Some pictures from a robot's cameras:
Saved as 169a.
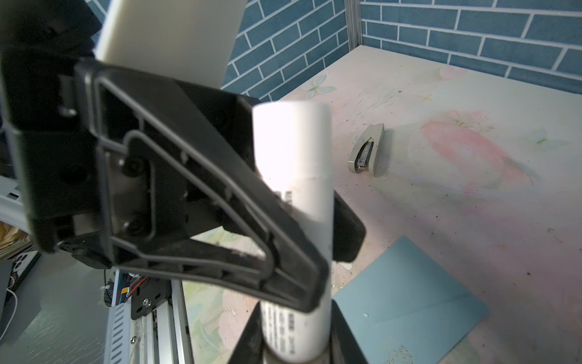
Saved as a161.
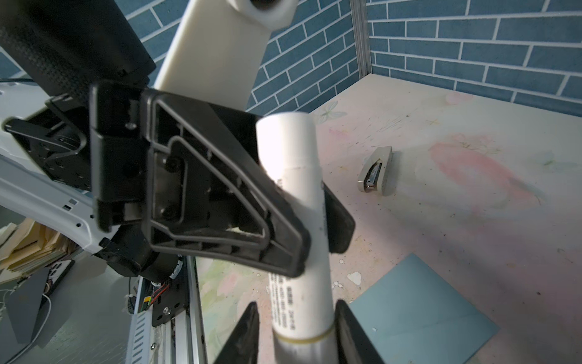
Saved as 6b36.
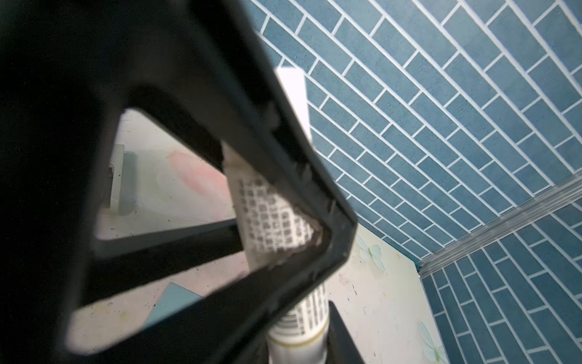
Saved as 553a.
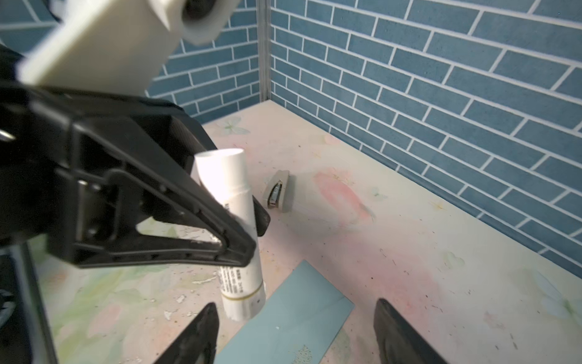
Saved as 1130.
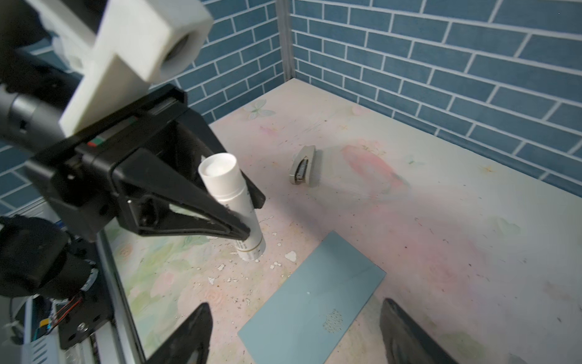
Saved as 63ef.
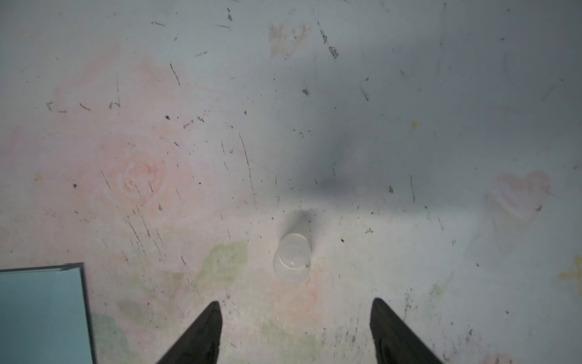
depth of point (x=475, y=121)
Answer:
about 148 millimetres
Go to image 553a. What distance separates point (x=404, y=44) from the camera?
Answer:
about 475 millimetres
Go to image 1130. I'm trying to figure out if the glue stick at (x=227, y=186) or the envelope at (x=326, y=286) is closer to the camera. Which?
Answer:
the glue stick
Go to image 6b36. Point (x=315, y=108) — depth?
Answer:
about 517 millimetres
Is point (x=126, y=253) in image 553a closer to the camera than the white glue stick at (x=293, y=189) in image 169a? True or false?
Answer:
false
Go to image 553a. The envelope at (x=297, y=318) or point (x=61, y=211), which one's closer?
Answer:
point (x=61, y=211)
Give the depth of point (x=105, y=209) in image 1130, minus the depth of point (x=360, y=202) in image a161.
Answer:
-287 millimetres
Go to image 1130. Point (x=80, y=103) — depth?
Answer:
about 90 millimetres
